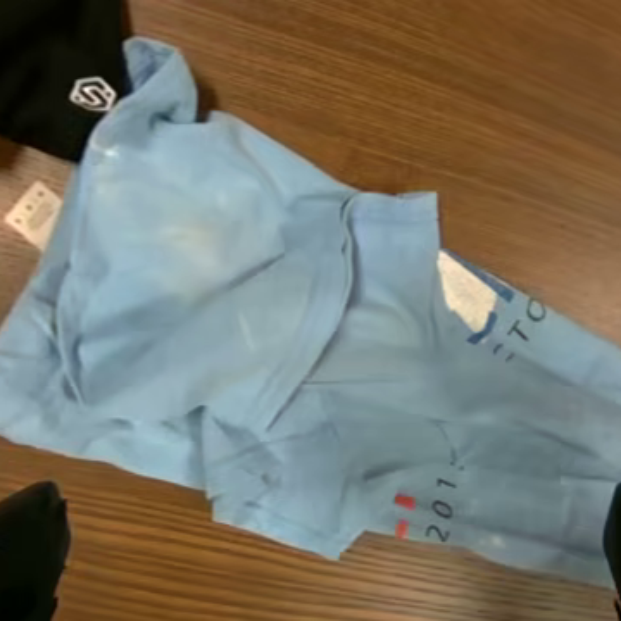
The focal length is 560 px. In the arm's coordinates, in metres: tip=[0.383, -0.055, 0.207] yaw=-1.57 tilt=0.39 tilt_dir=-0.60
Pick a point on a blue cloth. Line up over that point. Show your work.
Blue cloth: at (254, 347)
Where the gripper would land: (251, 324)
Error right in the picture ~ 0.001 m
Error up in the picture ~ -0.013 m
Picture right, in the arm's axes = (cos(yaw), sin(yaw)) = (cos(-1.57), sin(-1.57)) = (0.001, -1.000)
Picture up, in the arm's axes = (-sin(yaw), cos(yaw)) = (1.000, 0.001)
Move = error right * picture right + error up * picture up = 0.001 * (0.001, -1.000) + (-0.013) * (1.000, 0.001) = (-0.013, -0.001) m
Goal = tip + move = (0.383, -0.055) + (-0.013, -0.001) = (0.370, -0.056) m
Distance to move = sqrt((-0.013)**2 + (-0.001)**2) = 0.013 m
Lined up before moving (within 0.02 m)? 0.013 < 0.02, so yes
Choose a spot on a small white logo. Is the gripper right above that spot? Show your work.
Small white logo: at (92, 95)
Where the gripper would land: (251, 324)
Error right in the picture ~ -0.073 m
Error up in the picture ~ 0.108 m
Picture right, in the arm's axes = (cos(yaw), sin(yaw)) = (cos(-1.57), sin(-1.57)) = (0.001, -1.000)
Picture up, in the arm's axes = (-sin(yaw), cos(yaw)) = (1.000, 0.001)
Move = error right * picture right + error up * picture up = -0.073 * (0.001, -1.000) + 0.108 * (1.000, 0.001) = (0.108, 0.073) m
Goal = tip + move = (0.383, -0.055) + (0.108, 0.073) = (0.491, 0.018) m
Distance to move = sqrt(0.108**2 + 0.073**2) = 0.130 m
Lined up (within 0.02 m)? 0.130 >= 0.02, so no
